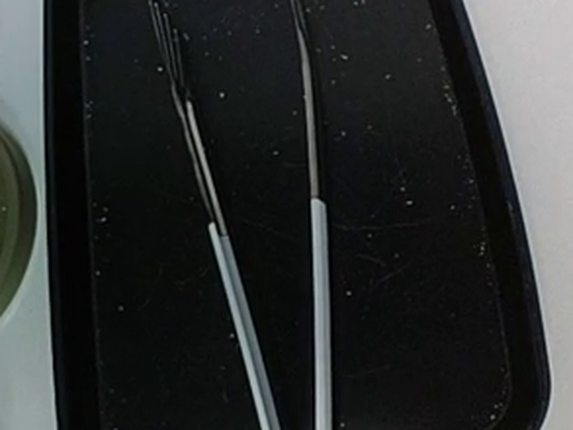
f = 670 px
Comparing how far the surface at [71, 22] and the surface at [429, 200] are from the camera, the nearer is the surface at [429, 200].
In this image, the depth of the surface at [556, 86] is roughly 0.339 m.
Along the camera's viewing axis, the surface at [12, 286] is 0.367 m out.
